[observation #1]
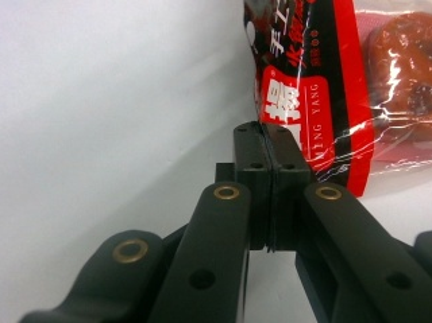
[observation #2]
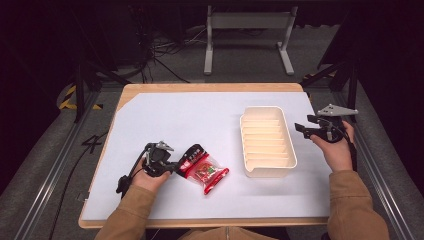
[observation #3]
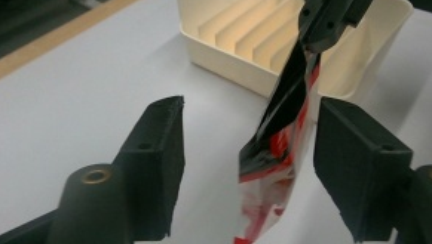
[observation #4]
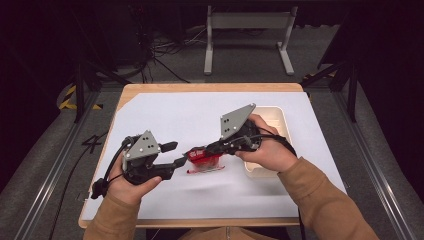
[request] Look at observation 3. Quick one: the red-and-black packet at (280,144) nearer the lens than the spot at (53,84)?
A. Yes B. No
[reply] A.
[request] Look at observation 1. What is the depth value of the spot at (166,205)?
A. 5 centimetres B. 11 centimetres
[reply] B.
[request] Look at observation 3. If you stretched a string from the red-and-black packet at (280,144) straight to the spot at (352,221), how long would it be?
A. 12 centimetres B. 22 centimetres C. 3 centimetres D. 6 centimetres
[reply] D.
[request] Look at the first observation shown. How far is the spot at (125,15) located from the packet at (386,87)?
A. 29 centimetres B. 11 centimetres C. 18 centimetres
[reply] B.
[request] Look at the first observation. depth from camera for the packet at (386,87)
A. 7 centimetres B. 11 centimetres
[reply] B.
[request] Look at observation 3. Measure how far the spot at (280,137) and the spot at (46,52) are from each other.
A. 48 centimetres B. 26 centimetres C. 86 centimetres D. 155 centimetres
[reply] A.
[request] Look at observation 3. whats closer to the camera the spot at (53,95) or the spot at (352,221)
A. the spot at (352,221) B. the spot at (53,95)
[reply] A.
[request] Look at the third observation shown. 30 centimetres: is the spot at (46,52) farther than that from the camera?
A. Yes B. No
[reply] A.
